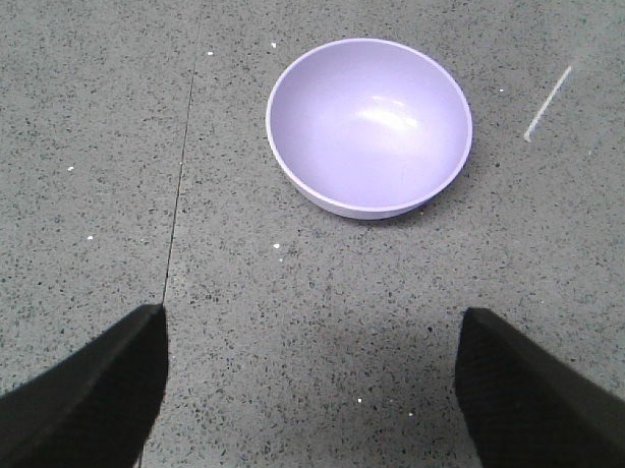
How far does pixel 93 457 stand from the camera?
8.2 cm

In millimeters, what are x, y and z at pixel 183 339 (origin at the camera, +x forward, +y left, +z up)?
(324, 81, -67)

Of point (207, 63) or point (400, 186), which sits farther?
point (207, 63)

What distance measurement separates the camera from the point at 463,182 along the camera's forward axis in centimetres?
37.0

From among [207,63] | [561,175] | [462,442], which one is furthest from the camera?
[207,63]

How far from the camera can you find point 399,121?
36.8cm

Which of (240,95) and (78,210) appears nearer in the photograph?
(78,210)

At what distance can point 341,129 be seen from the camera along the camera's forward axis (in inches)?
14.53

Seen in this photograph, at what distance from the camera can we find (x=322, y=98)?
1.190 ft

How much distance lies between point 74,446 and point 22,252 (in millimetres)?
314

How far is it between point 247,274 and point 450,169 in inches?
5.86

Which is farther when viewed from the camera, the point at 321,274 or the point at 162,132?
the point at 162,132

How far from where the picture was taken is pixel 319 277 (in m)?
0.341

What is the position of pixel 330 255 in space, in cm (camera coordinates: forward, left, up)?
(34.6, -1.2, -1.5)

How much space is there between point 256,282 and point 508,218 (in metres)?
0.184

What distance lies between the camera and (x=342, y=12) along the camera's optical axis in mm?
432

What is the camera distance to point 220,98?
39.6cm

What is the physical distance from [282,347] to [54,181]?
20.4 cm

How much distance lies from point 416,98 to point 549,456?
31.1cm

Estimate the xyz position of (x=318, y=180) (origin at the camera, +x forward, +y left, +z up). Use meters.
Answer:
(0.348, -0.004, 0.037)

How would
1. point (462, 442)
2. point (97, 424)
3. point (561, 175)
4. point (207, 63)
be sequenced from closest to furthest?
point (97, 424) < point (462, 442) < point (561, 175) < point (207, 63)

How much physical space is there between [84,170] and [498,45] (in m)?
0.346

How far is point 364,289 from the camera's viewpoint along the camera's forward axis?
13.30 inches
